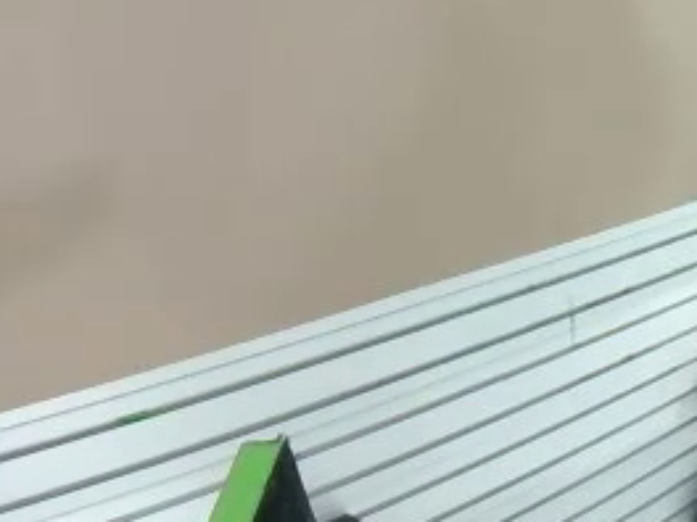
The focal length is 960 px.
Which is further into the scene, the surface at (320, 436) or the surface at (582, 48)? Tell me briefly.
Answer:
The surface at (320, 436), it's more distant.
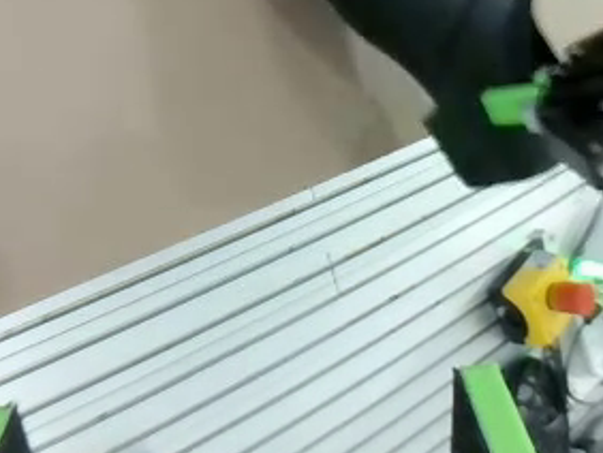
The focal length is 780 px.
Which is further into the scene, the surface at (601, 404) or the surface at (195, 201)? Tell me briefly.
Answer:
The surface at (601, 404), it's more distant.
